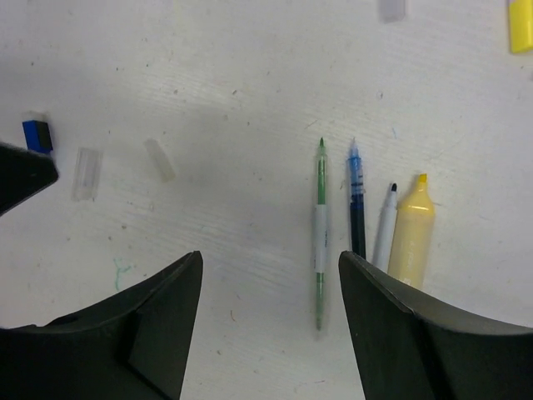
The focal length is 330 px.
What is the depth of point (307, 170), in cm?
23.4
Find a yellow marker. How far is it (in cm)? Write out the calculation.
Pixel: (415, 220)
Edges: (396, 227), (431, 233)
Size in pixels = √((431 - 396)² + (233 - 227)²) = 36 px
Actual size ≈ 2.3 cm
Distance from the camera = focal length · actual size / size in pixels = 330 · 2.3 / 36 = 21.1 cm
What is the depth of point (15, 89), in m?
0.255
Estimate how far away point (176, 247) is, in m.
0.252
